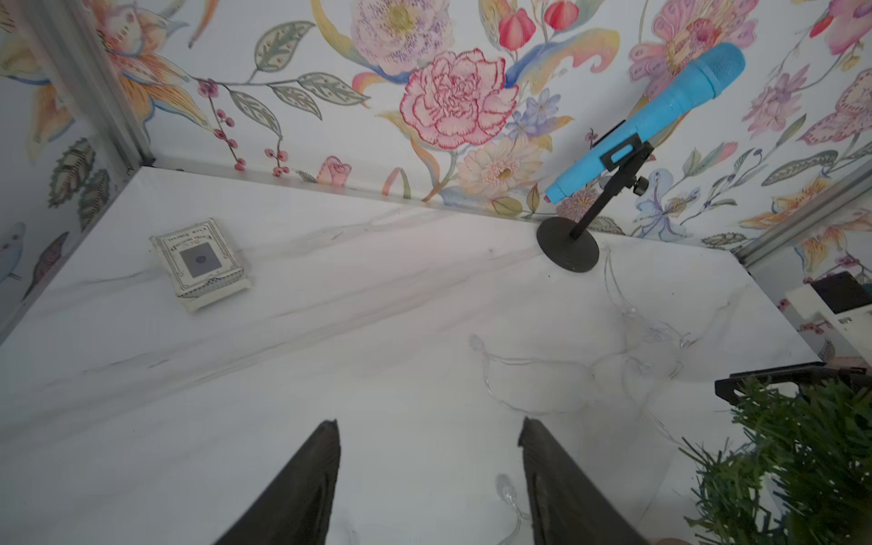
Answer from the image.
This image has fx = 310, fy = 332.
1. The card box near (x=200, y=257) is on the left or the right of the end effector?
left
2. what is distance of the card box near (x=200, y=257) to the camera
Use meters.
0.338
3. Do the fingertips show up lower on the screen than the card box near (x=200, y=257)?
yes
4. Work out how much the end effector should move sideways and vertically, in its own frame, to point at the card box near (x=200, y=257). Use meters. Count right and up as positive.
(-0.256, -0.057)
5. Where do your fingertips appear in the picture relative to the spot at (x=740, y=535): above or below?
above
